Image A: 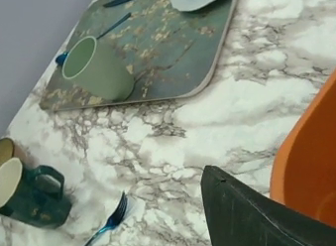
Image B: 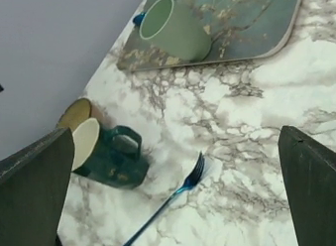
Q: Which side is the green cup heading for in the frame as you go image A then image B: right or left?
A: Right.
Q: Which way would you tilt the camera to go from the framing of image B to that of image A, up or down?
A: Up.
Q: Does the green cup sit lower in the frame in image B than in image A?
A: No.
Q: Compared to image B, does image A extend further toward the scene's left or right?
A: Right.
